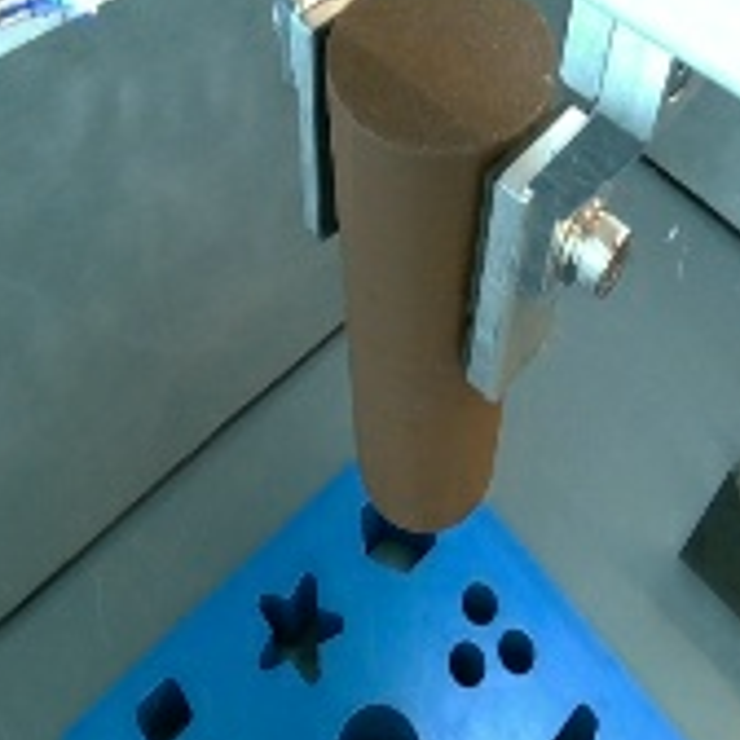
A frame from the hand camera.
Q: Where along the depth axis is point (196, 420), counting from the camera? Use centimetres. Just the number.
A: 45.8
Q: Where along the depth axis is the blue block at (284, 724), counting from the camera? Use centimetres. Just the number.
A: 32.7
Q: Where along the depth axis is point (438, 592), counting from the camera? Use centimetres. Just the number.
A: 36.2
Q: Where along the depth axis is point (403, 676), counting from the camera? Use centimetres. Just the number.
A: 33.9
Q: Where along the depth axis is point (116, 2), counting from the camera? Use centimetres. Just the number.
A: 40.7
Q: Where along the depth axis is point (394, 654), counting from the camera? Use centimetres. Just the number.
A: 34.5
